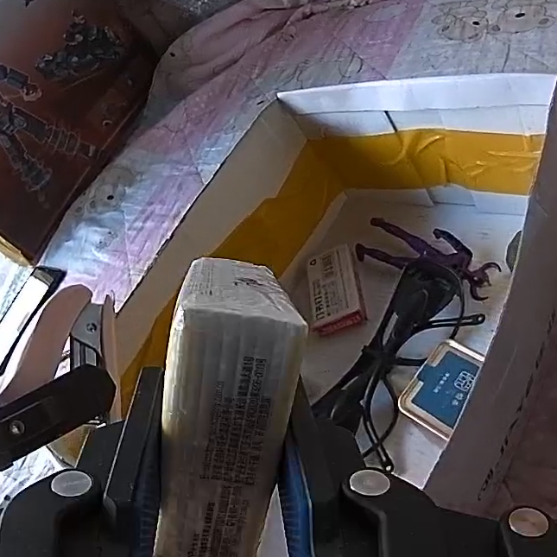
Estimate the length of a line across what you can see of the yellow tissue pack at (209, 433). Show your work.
Real span ≈ 2.3 cm
Endpoints: (162, 426), (282, 444)
Span in the image = √((282 - 162)² + (444 - 426)²) = 121 px
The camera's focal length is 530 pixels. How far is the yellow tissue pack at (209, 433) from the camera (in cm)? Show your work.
Distance from the camera = focal length × real span / span in the image = 530 × 2.3 / 121 = 10.1 cm
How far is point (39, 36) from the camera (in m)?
0.79
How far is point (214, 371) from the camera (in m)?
0.09
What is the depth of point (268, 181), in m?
0.40
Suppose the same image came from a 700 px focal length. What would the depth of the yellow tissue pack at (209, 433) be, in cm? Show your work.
Distance from the camera = focal length × real span / span in the image = 700 × 2.3 / 121 = 13.3 cm
